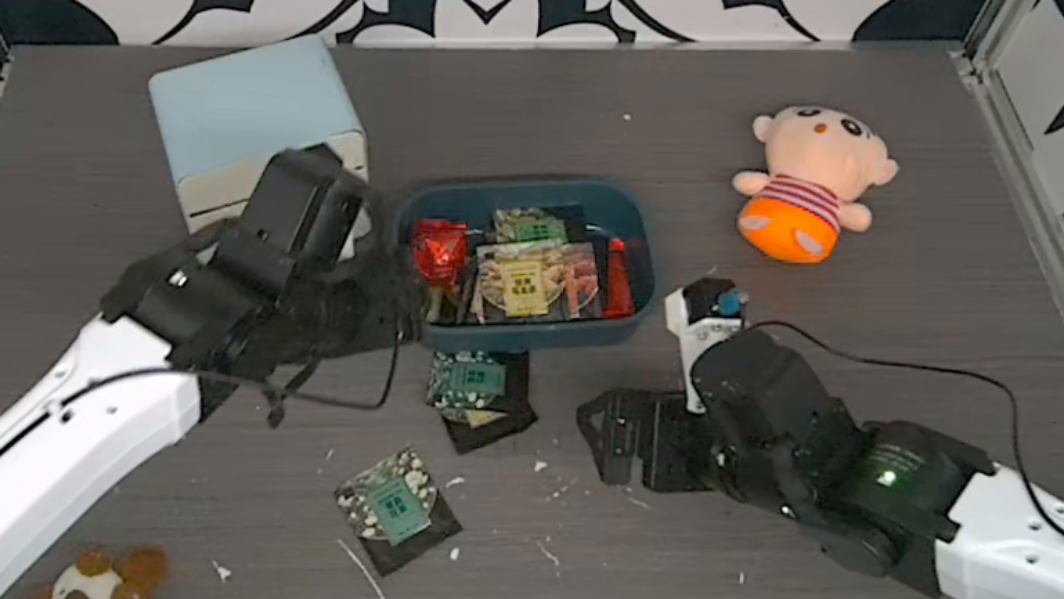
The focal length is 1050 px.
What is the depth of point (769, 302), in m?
1.024
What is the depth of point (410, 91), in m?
1.242
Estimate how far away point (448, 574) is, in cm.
85.5
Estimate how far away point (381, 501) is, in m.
0.885
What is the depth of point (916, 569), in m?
0.563
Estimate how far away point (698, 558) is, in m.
0.865
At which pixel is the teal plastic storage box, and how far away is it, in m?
(487, 260), 0.975 m
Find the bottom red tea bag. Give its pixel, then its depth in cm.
(617, 305), 98.8 cm
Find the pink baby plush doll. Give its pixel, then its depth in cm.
(822, 162), 102.5 cm
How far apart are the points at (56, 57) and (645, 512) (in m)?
0.836
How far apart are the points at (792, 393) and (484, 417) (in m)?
0.369
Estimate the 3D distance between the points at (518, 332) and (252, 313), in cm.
43.7
